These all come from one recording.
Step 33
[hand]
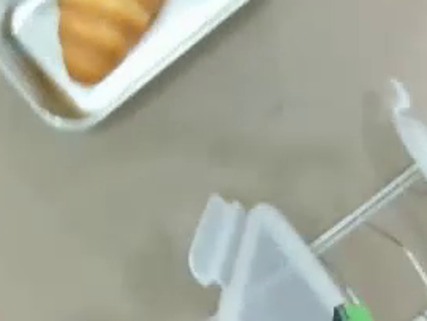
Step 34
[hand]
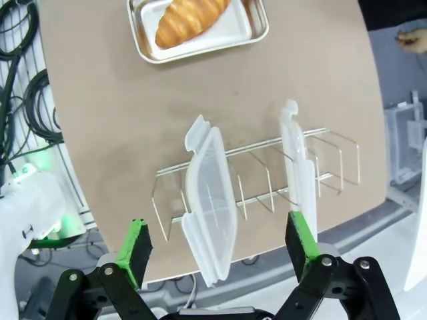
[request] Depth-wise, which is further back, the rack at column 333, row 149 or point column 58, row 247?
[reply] point column 58, row 247
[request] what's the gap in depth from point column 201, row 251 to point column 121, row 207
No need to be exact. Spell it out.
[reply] fifteen centimetres
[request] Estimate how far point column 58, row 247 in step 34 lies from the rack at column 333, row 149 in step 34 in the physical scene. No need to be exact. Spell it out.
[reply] sixty-six centimetres
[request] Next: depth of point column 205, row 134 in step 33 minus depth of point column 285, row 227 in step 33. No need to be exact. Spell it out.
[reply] five centimetres
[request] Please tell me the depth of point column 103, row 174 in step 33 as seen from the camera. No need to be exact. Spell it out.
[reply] forty centimetres
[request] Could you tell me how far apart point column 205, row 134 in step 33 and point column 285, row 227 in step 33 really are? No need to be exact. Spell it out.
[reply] nine centimetres
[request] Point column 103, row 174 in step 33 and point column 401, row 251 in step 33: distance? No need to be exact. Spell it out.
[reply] twenty-two centimetres
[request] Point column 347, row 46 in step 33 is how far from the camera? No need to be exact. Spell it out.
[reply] thirty-nine centimetres
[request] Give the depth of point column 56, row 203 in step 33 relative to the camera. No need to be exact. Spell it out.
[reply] forty centimetres
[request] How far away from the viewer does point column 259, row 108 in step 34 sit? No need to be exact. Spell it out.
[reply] thirty-eight centimetres
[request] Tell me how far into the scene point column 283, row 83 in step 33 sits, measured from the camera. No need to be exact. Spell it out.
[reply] thirty-nine centimetres
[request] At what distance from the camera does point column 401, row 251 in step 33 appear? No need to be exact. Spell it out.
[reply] thirty-nine centimetres
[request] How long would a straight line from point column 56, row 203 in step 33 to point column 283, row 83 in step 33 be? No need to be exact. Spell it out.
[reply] eighteen centimetres
